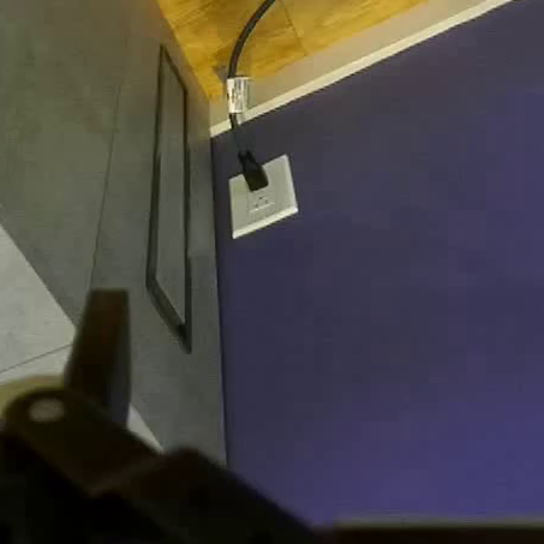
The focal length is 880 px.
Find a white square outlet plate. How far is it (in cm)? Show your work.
Pixel: (264, 205)
Opposite edges: (230, 209), (292, 183)
Size in the image = sqrt((292 - 230)^2 + (209 - 183)^2) = 67 px
Physical size ≈ 7.7 cm
Depth = focal length * physical size / size in the image = 880 * 7.7 / 67 = 101.1 cm
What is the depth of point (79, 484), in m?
0.10
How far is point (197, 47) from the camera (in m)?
1.22
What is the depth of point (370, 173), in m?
0.94
